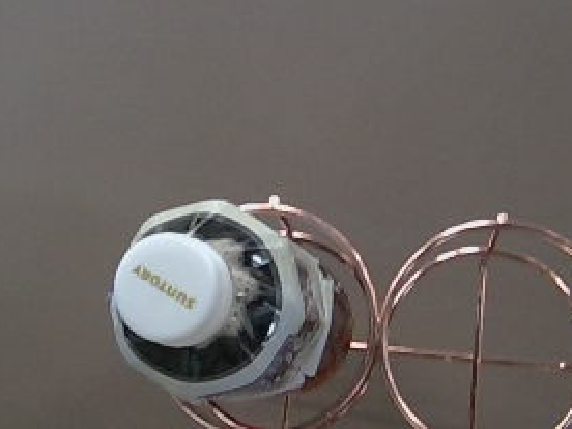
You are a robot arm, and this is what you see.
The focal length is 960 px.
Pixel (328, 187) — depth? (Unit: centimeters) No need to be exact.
~54 cm
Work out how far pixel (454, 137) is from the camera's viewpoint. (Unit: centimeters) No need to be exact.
~56 cm
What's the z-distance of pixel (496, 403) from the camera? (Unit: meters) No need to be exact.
~0.52 m
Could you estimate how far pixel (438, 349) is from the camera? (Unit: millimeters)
~523 mm
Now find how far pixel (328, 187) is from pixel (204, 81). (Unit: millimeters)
~95 mm
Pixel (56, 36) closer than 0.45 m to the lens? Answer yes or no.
no
